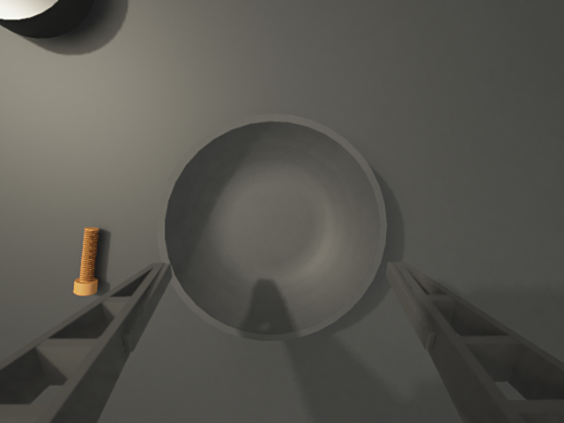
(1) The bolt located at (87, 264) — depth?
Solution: 15.4cm
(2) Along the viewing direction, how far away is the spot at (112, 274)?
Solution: 16.3cm
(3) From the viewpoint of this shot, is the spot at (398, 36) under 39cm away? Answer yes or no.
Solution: yes
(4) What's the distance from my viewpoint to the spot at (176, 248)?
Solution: 14.4cm
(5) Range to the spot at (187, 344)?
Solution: 17.0cm
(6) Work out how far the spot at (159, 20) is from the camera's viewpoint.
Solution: 15.2cm
